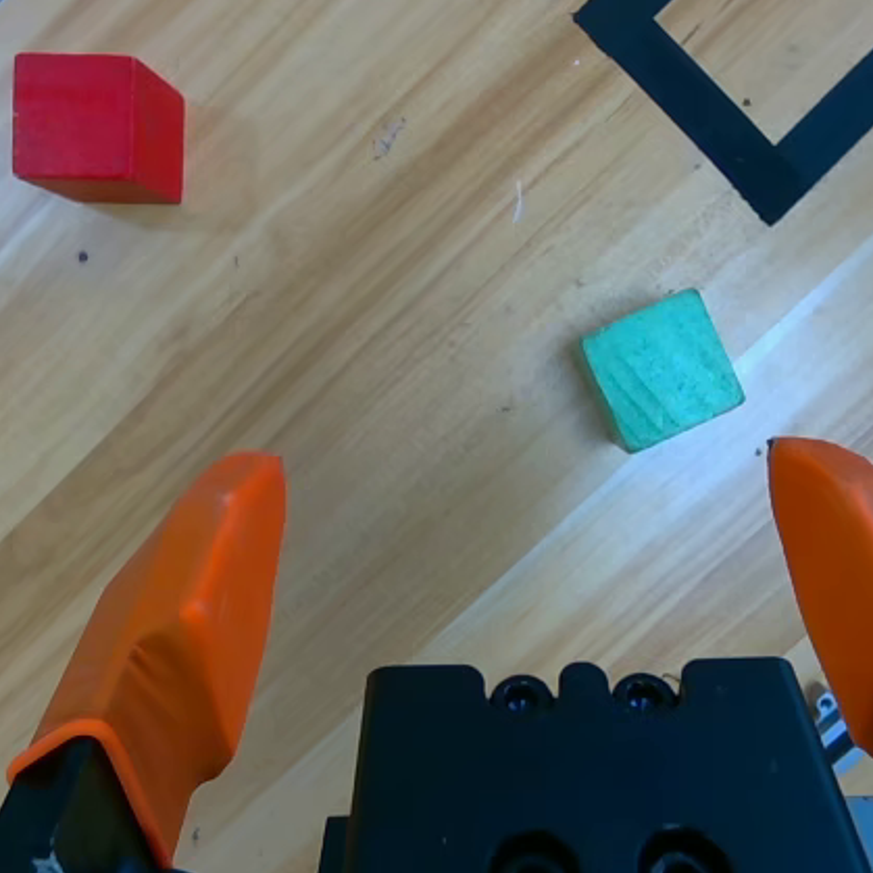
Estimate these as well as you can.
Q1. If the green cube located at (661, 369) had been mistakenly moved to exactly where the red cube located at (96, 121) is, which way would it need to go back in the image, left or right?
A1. right

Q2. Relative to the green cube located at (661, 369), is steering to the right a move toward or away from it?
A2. toward

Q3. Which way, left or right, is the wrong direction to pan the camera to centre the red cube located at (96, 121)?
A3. right

